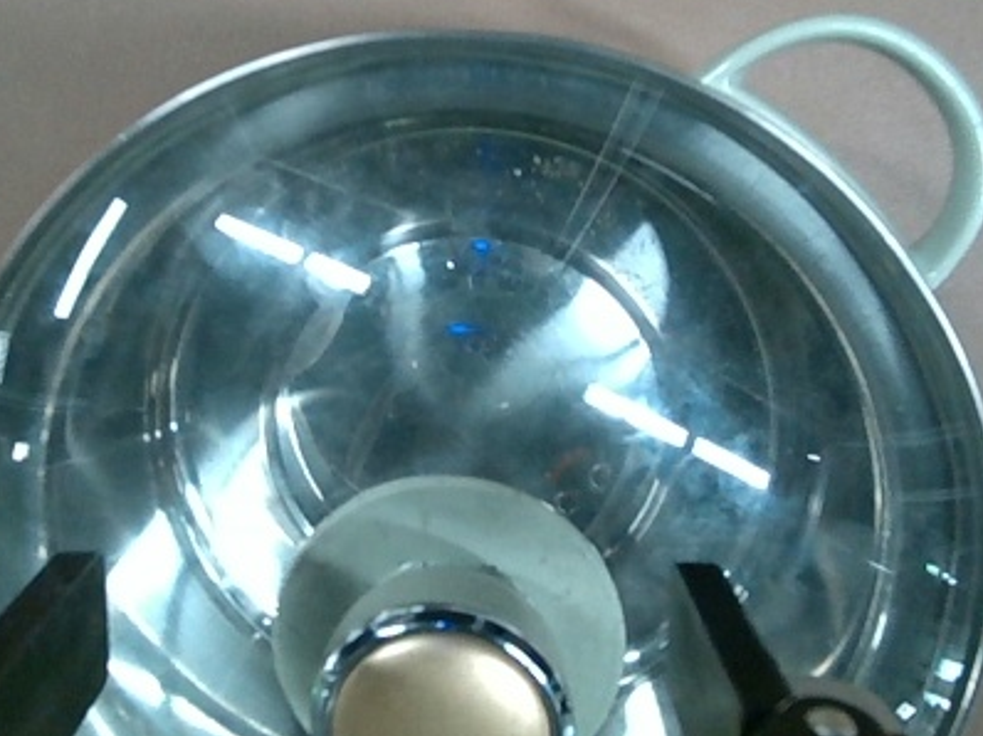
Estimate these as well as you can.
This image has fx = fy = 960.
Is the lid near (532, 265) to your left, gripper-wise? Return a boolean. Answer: False
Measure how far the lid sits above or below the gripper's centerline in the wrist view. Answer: 4.8 centimetres up.
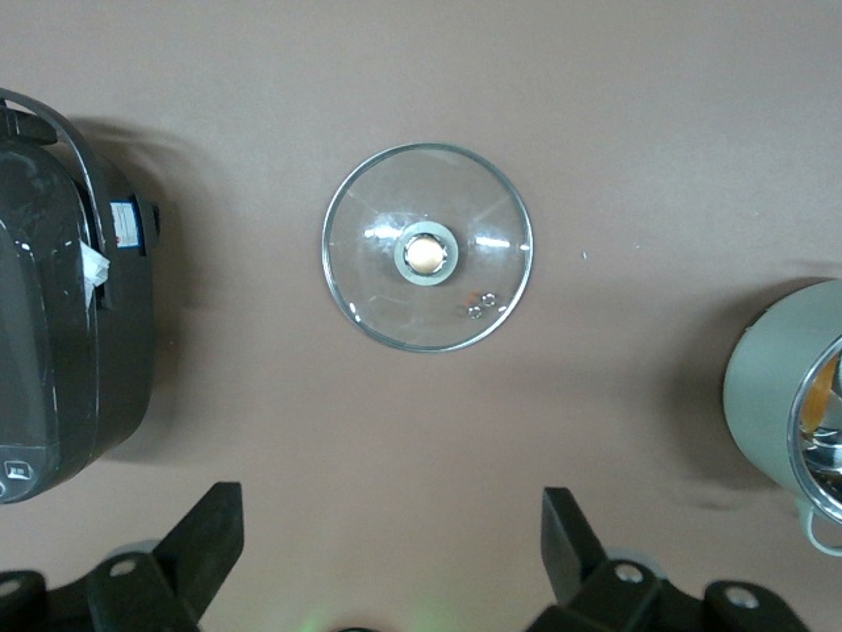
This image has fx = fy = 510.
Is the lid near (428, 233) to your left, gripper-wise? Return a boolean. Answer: False
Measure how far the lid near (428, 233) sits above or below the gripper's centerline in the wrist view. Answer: 12.2 centimetres up.
